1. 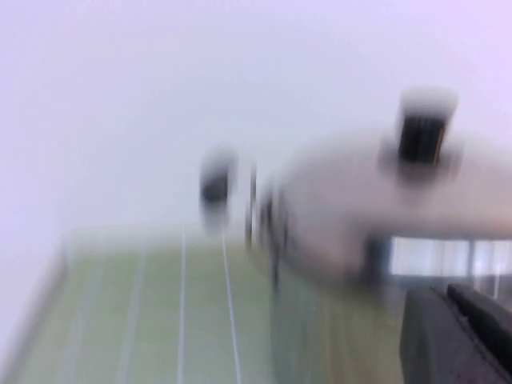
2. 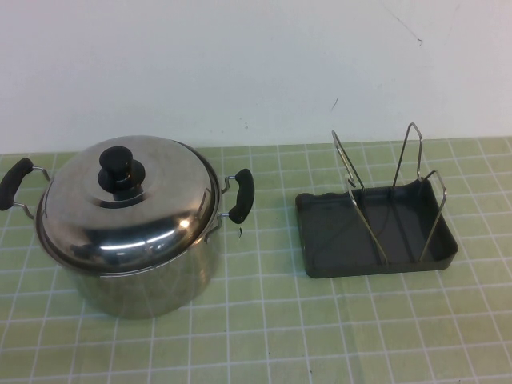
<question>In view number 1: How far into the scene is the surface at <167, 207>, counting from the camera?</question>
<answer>0.605m</answer>
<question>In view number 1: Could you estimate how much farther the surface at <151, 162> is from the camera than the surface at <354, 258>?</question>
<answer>0.298m</answer>
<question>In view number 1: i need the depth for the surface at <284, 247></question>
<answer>0.314m</answer>
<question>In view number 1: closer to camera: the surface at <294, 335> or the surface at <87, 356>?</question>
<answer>the surface at <294, 335></answer>
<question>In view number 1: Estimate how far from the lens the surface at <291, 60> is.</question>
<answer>0.548m</answer>
